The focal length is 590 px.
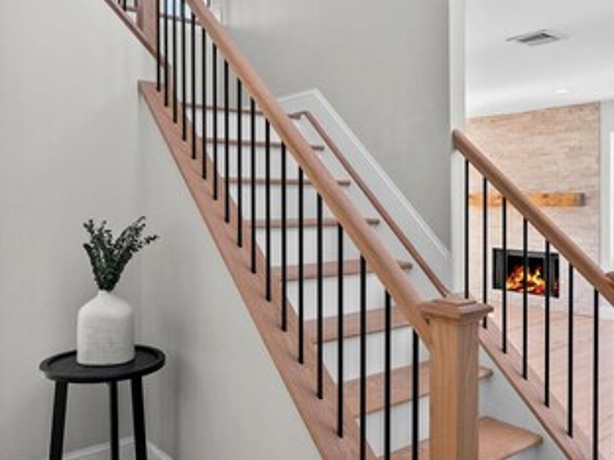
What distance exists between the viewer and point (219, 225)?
2.44 meters

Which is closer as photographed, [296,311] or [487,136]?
[296,311]

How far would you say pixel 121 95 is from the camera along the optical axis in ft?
9.73

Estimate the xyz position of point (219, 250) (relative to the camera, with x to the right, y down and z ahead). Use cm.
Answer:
(-35, 8, 238)

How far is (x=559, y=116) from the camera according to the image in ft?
23.0

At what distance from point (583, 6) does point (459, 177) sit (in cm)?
136

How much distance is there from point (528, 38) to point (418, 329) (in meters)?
3.14

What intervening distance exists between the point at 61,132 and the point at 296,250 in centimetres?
126

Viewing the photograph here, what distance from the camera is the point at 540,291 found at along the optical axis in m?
7.30

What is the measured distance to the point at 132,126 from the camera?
3.01m

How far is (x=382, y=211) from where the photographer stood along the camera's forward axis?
3.26m

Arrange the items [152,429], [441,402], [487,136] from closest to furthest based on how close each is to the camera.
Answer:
[441,402], [152,429], [487,136]

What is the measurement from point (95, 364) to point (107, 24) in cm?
165

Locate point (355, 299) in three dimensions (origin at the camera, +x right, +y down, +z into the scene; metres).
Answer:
(0.23, 0.33, 2.82)

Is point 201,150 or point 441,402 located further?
point 201,150

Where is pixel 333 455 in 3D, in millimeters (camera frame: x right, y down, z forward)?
(80, 692, 1846)

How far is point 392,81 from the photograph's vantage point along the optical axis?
3.25 m

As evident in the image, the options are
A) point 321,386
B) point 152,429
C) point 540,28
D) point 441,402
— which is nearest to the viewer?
point 441,402

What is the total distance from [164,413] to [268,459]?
0.91 m

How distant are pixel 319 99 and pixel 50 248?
6.06ft

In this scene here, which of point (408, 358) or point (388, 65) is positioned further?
point (388, 65)

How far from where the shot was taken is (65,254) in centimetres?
283

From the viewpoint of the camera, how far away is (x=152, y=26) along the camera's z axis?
308 cm
